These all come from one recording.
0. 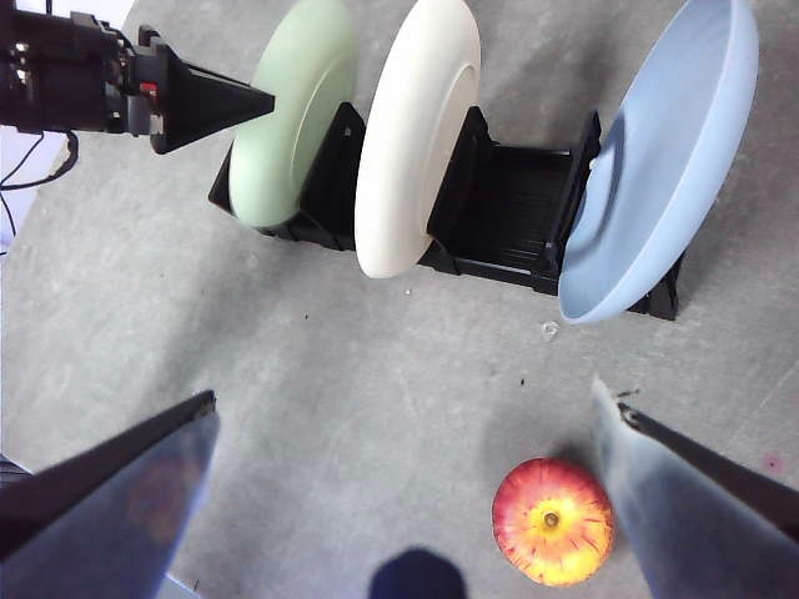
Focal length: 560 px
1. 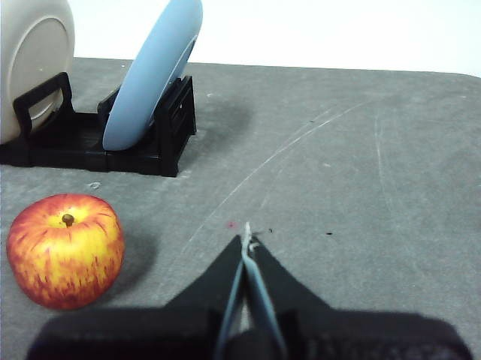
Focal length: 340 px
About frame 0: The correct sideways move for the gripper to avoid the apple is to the left.
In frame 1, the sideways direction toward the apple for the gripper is left.
